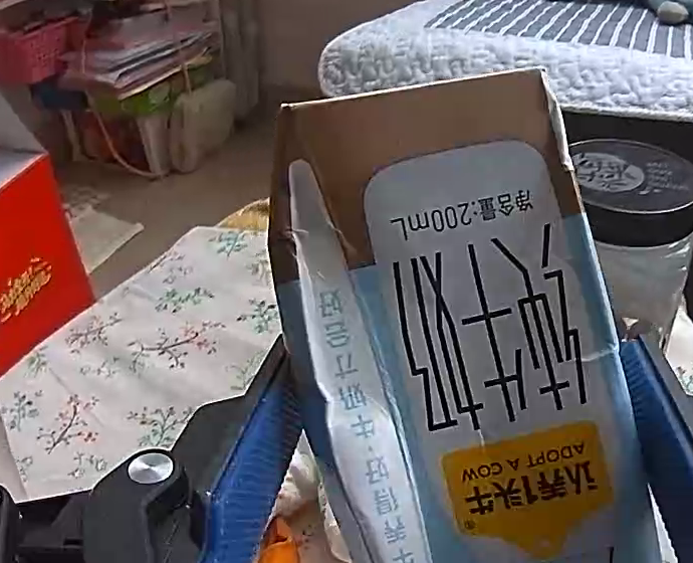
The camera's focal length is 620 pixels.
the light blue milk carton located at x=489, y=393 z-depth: 0.10 metres.
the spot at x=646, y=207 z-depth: 0.29 metres.
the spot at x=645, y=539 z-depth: 0.09 metres.
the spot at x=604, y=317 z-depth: 0.10 metres.
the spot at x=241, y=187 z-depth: 1.23 metres.
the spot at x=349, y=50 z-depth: 0.71 metres.
